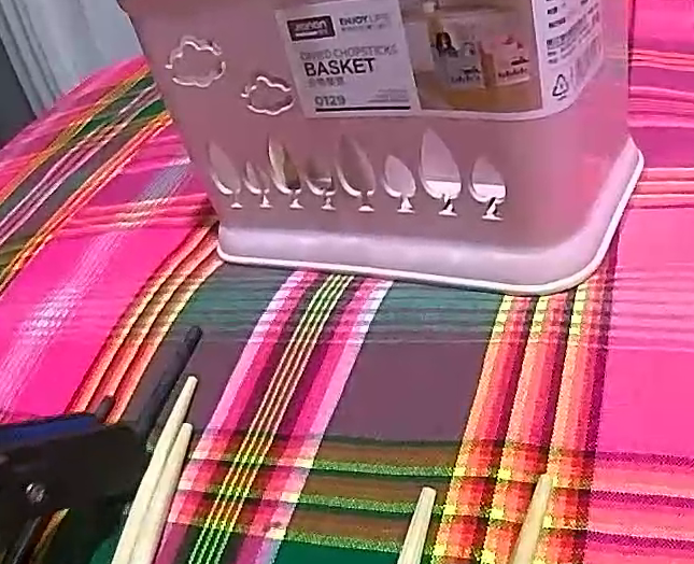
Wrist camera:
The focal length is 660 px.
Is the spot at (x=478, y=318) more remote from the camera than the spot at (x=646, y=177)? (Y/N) N
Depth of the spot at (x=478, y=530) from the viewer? 13.0 centimeters
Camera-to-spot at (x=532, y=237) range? 18.0 centimeters
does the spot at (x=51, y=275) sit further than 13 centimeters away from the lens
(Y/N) Y
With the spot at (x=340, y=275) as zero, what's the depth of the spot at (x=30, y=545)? -5.1 centimeters
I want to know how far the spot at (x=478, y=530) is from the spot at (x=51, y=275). 25.0 centimeters
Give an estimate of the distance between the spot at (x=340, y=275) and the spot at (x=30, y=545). 13.1 centimeters
